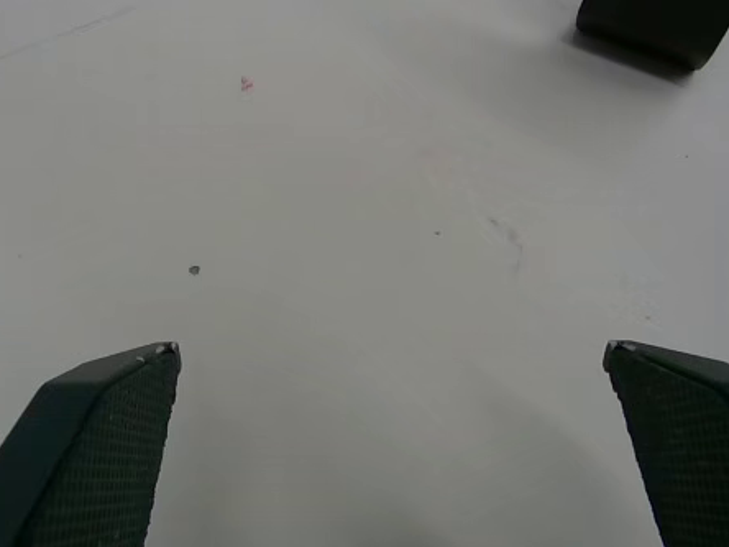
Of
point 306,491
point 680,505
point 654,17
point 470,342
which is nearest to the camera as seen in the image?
point 680,505

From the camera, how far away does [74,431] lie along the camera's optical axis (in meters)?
0.066

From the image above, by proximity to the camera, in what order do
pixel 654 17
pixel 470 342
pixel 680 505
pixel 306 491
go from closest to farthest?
pixel 680 505
pixel 306 491
pixel 470 342
pixel 654 17

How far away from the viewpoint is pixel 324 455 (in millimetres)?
127

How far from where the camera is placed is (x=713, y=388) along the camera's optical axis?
0.076 metres

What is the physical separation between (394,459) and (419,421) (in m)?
0.011

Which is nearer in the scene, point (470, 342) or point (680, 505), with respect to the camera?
point (680, 505)

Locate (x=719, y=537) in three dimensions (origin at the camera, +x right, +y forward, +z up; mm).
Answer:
(41, 74, -31)

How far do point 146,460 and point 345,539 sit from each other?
0.151 ft

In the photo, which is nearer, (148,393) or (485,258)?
(148,393)

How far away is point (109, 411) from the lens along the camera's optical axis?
74 millimetres

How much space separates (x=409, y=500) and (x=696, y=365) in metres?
0.062

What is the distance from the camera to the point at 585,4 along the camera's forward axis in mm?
251

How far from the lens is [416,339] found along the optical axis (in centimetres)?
15.4

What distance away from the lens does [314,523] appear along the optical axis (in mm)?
118

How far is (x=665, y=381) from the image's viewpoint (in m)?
0.087

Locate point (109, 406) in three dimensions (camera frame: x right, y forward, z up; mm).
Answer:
(-30, 74, -15)

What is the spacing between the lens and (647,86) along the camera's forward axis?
25.0 centimetres

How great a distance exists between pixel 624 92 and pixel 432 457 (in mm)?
175

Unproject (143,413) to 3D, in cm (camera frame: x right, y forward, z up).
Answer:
(-3.0, 8.7, -1.9)

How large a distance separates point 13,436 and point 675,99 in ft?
0.820
